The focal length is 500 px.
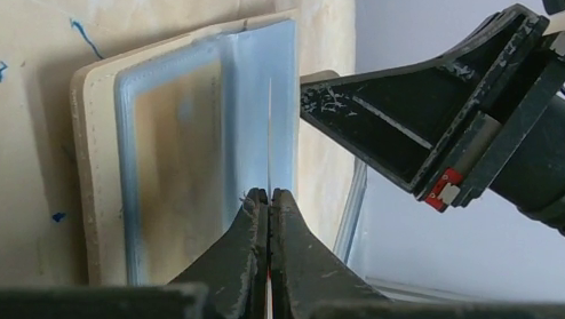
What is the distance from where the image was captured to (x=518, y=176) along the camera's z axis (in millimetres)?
227

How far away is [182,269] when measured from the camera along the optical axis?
15.6 centimetres

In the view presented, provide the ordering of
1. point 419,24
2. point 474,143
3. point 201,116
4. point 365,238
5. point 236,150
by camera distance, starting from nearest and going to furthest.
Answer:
point 201,116
point 236,150
point 474,143
point 419,24
point 365,238

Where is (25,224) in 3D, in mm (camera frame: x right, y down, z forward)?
(-53, 13, 100)

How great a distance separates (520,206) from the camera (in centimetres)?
24.0

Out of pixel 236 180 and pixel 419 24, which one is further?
pixel 419 24

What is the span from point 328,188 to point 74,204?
1.082 ft

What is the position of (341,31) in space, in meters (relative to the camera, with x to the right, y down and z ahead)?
(0.049, -0.107, 0.409)

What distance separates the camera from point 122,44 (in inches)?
4.91

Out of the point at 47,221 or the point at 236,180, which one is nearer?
the point at 47,221

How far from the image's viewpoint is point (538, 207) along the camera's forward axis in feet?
0.77

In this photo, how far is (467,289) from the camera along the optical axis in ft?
2.50

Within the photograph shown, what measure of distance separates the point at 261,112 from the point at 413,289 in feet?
2.17

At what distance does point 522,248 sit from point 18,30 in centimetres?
73.0

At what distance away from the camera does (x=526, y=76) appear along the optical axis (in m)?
0.22

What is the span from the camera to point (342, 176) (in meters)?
0.50

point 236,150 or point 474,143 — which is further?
point 474,143

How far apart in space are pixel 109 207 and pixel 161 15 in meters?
0.06

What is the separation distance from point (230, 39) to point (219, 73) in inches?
0.54

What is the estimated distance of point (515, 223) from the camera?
0.68 meters

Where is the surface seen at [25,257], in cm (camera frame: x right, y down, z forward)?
(-5.3, 2.0, 10.1)

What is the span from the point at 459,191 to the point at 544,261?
564 mm

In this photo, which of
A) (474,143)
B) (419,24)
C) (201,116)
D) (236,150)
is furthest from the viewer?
(419,24)
